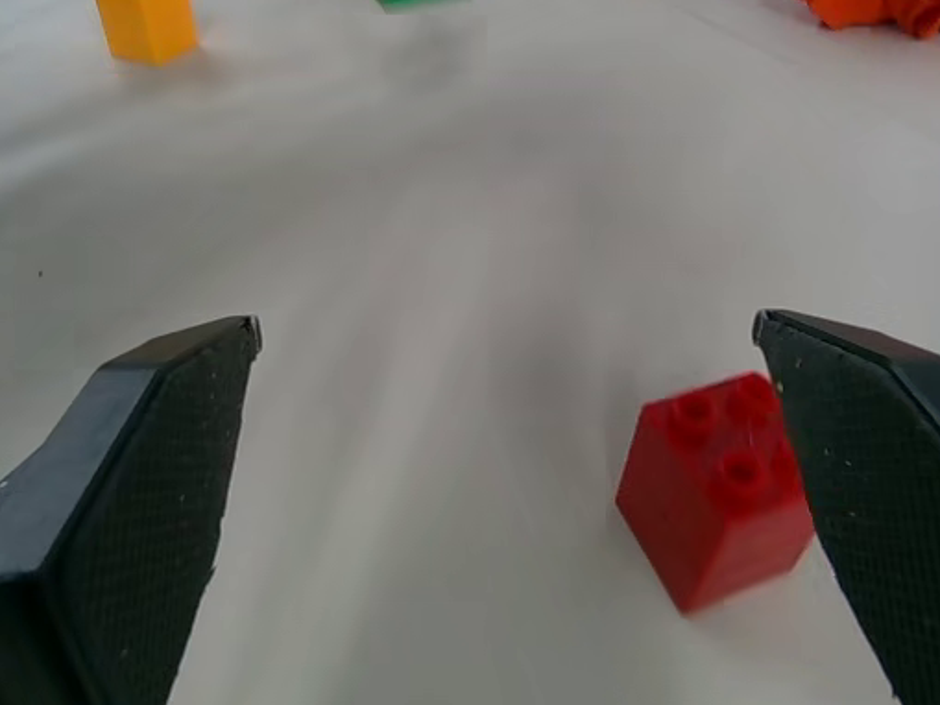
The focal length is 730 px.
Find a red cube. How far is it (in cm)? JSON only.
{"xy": [713, 488], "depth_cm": 13.9}
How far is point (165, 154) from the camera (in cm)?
30.1
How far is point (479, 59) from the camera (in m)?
0.38
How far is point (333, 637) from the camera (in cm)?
15.1
